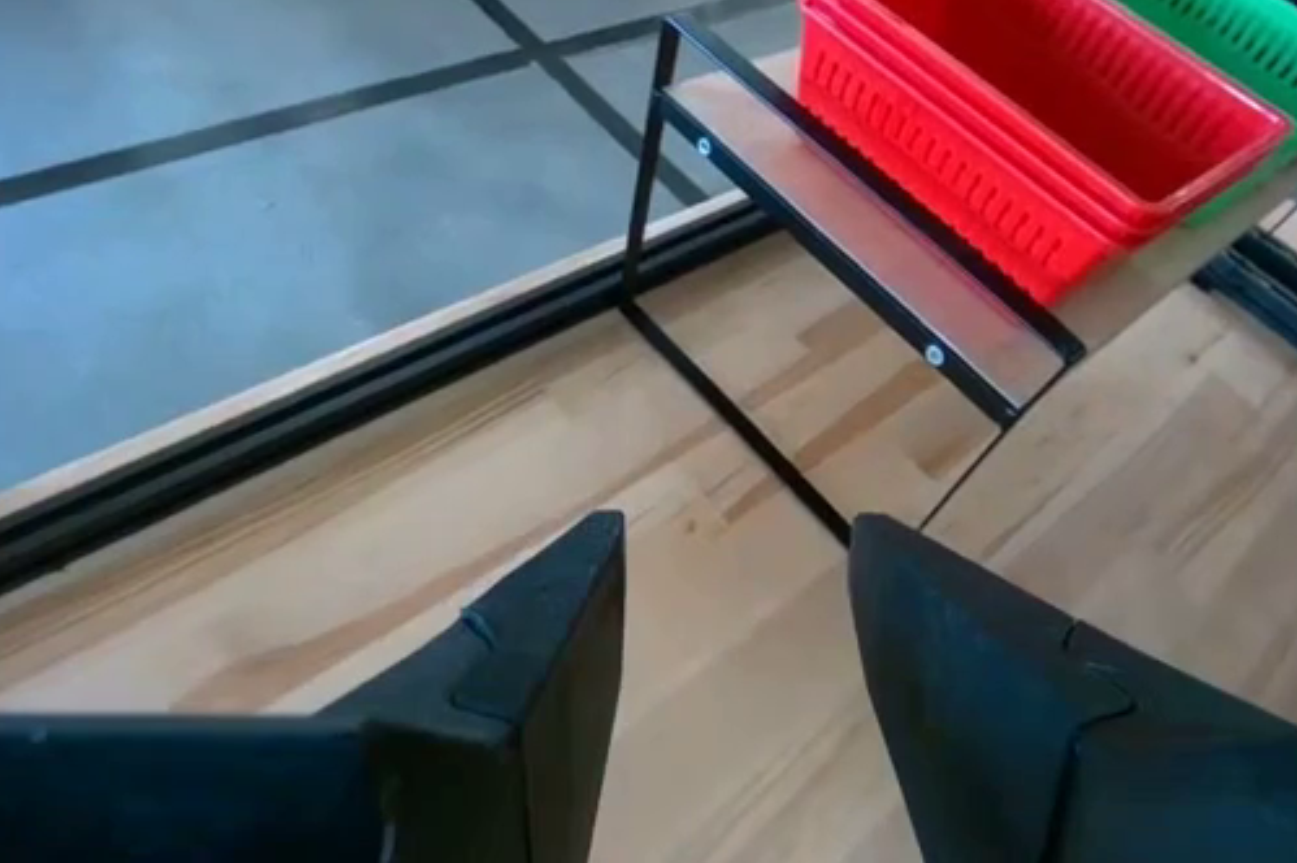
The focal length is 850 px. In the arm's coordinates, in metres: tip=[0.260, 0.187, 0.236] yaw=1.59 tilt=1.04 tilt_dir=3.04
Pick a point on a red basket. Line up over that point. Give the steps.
Red basket: at (1014, 131)
Going straight down, the gripper lands: below the image
Error right in the image ≈ 0.111 m
Error up in the image ≈ 0.191 m
Image right, in the arm's axes = (cos(yaw), sin(yaw)) = (cos(1.59), sin(1.59)) = (-0.019, 1.000)
Image up, in the arm's axes = (-sin(yaw), cos(yaw)) = (-1.000, -0.019)
Move = error right × image right + error up × image up = 0.111 × (-0.019, 1.000) + 0.191 × (-1.000, -0.019) = (-0.193, 0.107) m
Target = tip + move = (0.260, 0.187) + (-0.193, 0.107) = (0.067, 0.294) m
Distance to move = √((-0.193)² + 0.107²) = 0.221 m
Lined up before moving (within 0.02 m)? 0.221 ≥ 0.02, so no
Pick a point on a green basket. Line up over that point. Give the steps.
Green basket: at (1269, 45)
Going straight down, the gripper lands: below the image
Error right in the image ≈ 0.291 m
Error up in the image ≈ 0.337 m
Image right, in the arm's axes = (cos(yaw), sin(yaw)) = (cos(1.59), sin(1.59)) = (-0.019, 1.000)
Image up, in the arm's axes = (-sin(yaw), cos(yaw)) = (-1.000, -0.019)
Move = error right × image right + error up × image up = 0.291 × (-0.019, 1.000) + 0.337 × (-1.000, -0.019) = (-0.343, 0.285) m
Target = tip + move = (0.260, 0.187) + (-0.343, 0.285) = (-0.083, 0.472) m
Distance to move = √((-0.343)² + 0.285²) = 0.446 m
Lined up before moving (within 0.02 m)? 0.446 ≥ 0.02, so no
